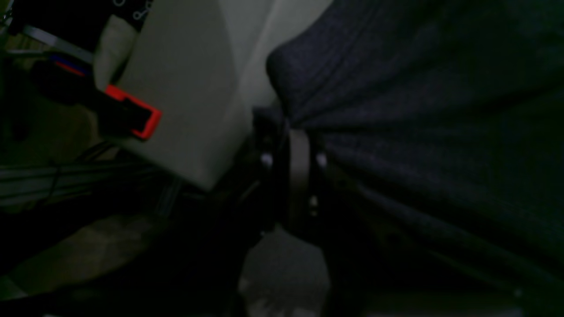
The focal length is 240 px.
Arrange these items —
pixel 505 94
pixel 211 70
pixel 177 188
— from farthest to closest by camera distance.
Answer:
pixel 177 188 > pixel 211 70 > pixel 505 94

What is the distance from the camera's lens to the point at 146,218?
103.4 cm

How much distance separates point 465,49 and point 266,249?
987mm

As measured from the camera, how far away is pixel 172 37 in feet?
0.714

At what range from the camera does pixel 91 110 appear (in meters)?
0.195

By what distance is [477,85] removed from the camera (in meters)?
0.170

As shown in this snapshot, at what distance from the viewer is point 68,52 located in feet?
2.182

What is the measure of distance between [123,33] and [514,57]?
1.106 ft

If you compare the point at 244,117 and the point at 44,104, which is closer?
the point at 244,117

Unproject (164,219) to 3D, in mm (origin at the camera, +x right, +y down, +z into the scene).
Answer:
(-526, 253, 1024)

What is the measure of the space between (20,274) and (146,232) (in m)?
0.661

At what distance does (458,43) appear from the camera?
0.571ft

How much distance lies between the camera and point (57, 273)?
1068mm

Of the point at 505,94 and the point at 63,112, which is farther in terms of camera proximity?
the point at 63,112

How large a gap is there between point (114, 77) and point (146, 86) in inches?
1.47

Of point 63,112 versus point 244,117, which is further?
point 63,112

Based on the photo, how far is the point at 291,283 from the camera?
3.319 ft

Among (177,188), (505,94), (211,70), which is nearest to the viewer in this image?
(505,94)

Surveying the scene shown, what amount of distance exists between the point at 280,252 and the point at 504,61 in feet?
3.217

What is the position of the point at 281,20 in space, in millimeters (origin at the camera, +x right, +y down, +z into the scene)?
(-5, -124, 211)

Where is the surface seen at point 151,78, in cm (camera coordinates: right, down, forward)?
(-12.4, -7.6, 21.9)

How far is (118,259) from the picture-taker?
3.443 feet

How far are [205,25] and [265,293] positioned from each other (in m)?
1.059
